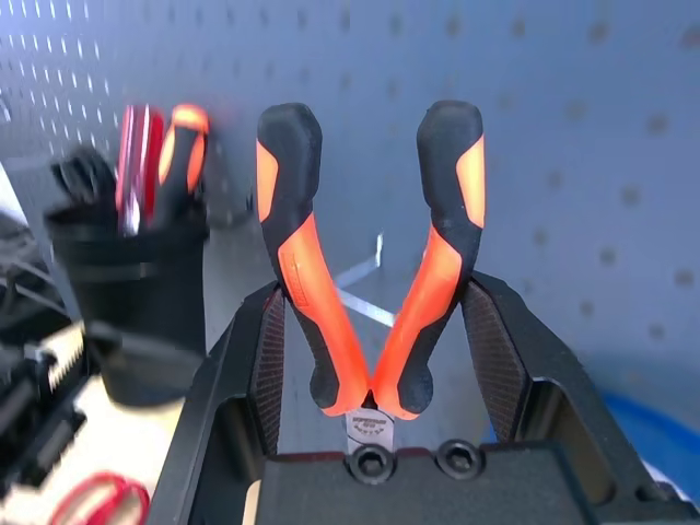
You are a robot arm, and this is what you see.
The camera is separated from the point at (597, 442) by 7.6 cm.
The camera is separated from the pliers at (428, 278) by 12.6 cm.
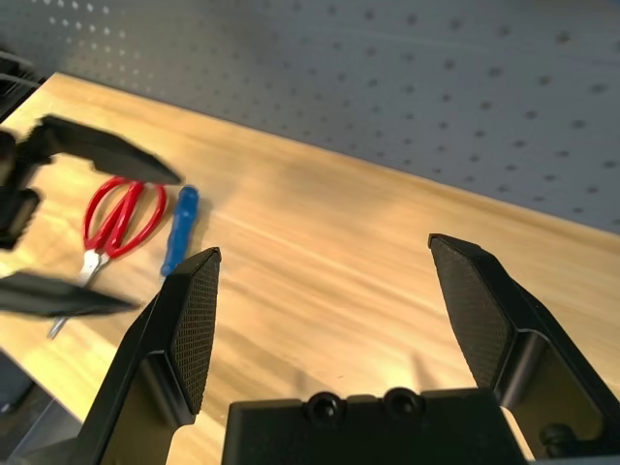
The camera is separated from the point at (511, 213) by 31.2 cm.
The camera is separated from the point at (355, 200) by 34.6 cm.
